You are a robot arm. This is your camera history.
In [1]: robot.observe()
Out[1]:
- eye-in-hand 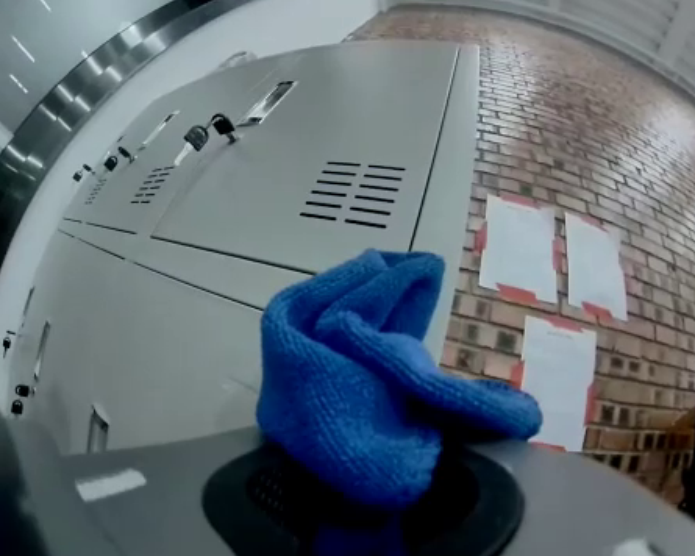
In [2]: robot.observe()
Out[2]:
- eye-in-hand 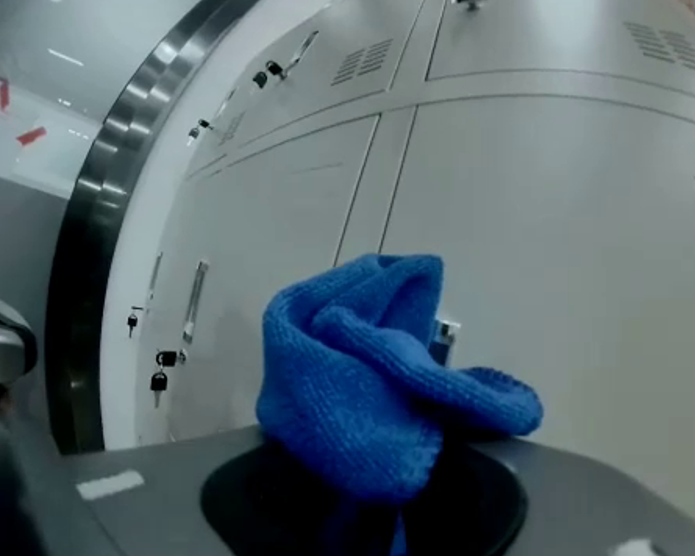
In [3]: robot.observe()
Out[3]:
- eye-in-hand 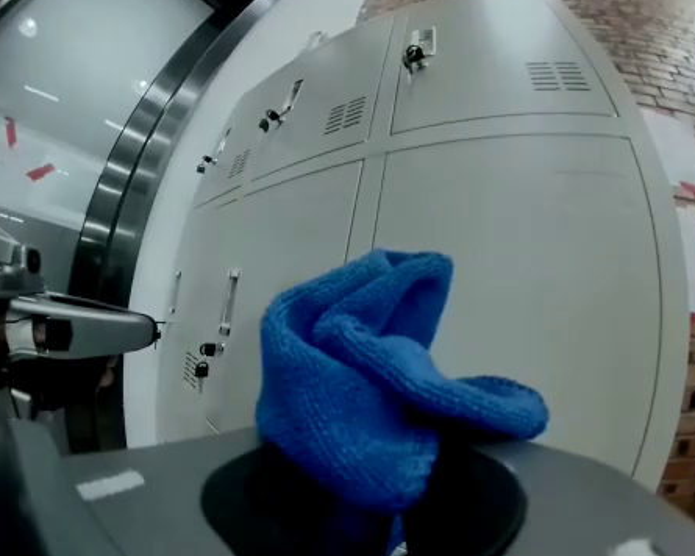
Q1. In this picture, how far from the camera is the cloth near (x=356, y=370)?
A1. 6.7 centimeters

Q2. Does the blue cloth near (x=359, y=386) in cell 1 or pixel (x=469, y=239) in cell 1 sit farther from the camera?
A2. pixel (x=469, y=239) in cell 1

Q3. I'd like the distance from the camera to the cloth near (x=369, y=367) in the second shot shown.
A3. 6.7 centimeters

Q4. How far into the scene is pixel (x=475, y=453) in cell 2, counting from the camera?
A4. 5.4 centimeters

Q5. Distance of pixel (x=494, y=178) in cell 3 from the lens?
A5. 18.6 centimeters

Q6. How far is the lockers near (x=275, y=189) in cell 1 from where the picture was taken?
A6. 18.9 centimeters

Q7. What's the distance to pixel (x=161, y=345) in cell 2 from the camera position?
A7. 35.4 centimeters

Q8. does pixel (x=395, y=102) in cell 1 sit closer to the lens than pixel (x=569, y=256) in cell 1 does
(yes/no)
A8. yes

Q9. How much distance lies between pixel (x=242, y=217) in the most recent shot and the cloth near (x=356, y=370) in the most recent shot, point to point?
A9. 42.2 centimeters

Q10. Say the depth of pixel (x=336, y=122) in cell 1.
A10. 21.3 centimeters

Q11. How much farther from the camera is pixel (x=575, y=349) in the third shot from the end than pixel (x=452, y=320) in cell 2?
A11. 30.2 centimeters

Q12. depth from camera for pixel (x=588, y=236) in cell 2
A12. 7.5 centimeters

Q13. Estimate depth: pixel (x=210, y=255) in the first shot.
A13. 17.7 centimeters

